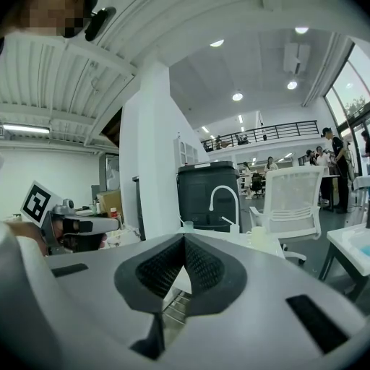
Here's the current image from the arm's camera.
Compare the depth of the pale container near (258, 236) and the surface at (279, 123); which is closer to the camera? pale container near (258, 236)
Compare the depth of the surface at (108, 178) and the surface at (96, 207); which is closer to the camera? surface at (96, 207)
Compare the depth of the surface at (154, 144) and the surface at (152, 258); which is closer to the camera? surface at (152, 258)
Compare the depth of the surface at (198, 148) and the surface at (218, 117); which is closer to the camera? surface at (198, 148)
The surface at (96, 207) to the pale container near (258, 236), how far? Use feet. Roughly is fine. 6
